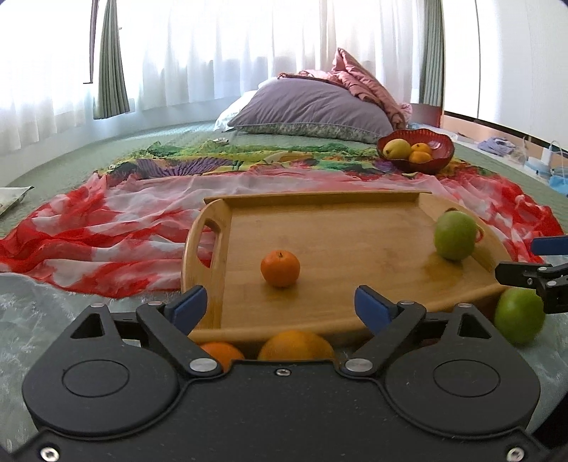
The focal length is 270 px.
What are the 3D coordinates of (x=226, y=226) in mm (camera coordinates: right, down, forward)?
(-71, 3, 327)

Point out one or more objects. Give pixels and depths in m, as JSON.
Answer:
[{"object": "wooden tray", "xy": [337, 227], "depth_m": 0.334}, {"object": "purple pillow", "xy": [312, 106], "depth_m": 0.955}, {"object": "dark red bowl", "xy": [442, 149], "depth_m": 0.593}, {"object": "green apple", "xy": [455, 234], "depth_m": 0.242}]

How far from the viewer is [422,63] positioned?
4.744ft

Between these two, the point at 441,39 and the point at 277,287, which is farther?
the point at 441,39

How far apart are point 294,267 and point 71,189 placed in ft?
2.067

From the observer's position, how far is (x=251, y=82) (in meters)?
1.496

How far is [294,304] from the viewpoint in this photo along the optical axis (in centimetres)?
22.1

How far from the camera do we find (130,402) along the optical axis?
41 millimetres

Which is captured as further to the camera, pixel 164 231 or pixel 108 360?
pixel 164 231

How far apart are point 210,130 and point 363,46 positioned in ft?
3.896

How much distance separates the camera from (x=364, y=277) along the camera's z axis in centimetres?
25.0

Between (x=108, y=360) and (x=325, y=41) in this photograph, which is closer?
(x=108, y=360)

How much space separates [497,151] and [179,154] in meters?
1.322

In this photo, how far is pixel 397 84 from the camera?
5.044ft

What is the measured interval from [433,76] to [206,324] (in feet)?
6.610

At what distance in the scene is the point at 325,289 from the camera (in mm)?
237

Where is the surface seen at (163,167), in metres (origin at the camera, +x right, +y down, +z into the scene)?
(-0.278, -0.131, 0.562)

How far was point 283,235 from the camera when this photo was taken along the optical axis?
31.7 centimetres
